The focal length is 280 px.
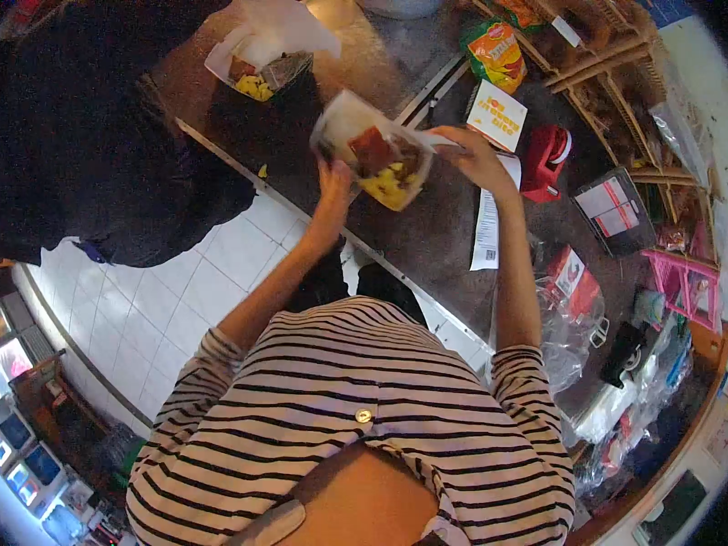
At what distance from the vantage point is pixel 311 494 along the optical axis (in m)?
0.13

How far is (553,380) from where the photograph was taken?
482 mm

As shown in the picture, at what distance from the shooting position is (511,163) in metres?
0.45

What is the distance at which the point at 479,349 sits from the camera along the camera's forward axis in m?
0.56

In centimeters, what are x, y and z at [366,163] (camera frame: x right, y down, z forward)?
(0.5, -17.7, 42.9)

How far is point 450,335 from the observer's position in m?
0.55

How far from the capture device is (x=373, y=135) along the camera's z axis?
421mm

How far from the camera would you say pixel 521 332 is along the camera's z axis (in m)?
0.33

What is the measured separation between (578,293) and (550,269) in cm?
10.9

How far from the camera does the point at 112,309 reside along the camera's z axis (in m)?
1.22

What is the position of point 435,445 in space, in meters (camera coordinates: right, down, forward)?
(0.051, 0.119, 0.163)

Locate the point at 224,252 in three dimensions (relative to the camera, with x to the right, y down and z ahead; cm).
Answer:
(-68.6, -10.4, 126.2)

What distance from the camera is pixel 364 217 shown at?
1.592 feet
